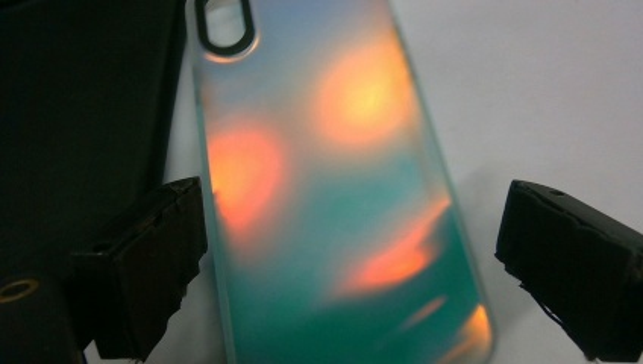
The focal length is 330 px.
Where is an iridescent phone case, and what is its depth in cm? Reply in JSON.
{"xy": [349, 288], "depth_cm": 9.6}
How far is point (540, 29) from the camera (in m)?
0.135
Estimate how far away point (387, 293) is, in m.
0.102
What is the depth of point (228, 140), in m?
0.115
